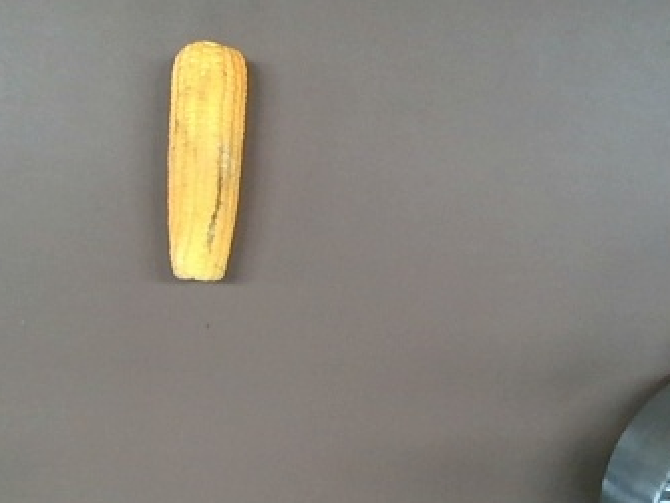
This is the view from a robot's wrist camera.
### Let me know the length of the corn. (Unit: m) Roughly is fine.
0.15 m

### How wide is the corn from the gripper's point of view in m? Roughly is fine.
0.05 m

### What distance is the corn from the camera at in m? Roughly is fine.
0.49 m

